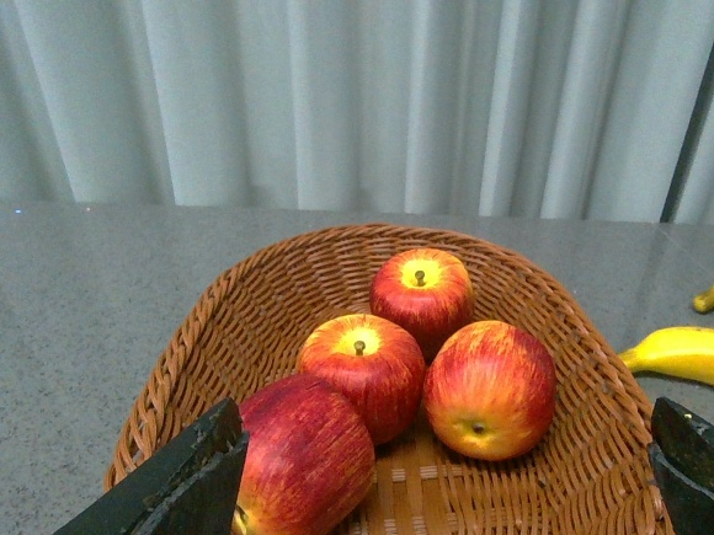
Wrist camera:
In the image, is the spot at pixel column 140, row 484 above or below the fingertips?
Below.

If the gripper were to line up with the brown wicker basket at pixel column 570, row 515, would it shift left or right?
Right.

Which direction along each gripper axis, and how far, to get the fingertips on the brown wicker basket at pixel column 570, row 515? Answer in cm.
7 centimeters to the right, 13 centimeters down and 7 centimeters forward.

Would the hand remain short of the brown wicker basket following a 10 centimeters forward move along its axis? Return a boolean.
False

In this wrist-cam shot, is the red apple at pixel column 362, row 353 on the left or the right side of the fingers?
Left.

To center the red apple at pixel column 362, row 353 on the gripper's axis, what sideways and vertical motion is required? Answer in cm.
2 centimeters to the left and 8 centimeters down.

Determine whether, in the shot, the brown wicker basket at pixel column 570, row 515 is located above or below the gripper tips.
Below.

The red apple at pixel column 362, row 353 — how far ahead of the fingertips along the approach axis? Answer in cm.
13 centimeters.

